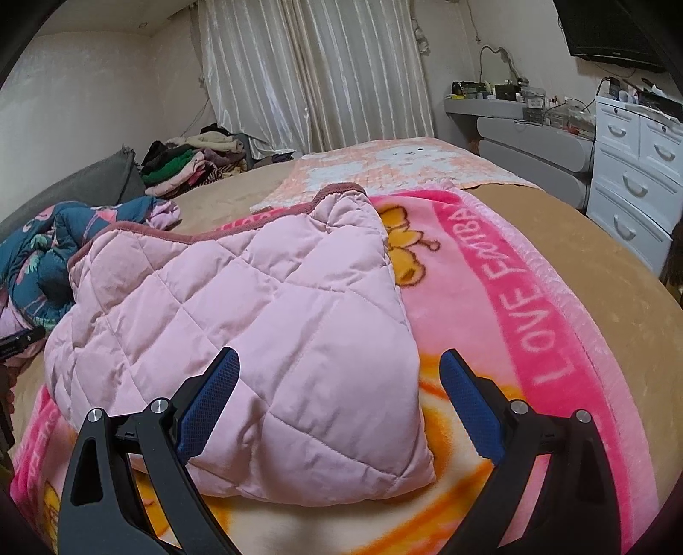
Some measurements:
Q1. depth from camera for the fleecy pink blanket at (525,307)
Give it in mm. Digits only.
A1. 232

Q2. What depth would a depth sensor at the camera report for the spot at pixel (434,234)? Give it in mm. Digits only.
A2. 383

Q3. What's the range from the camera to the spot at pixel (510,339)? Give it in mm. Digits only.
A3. 210

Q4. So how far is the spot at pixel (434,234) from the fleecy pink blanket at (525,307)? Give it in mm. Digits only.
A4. 190

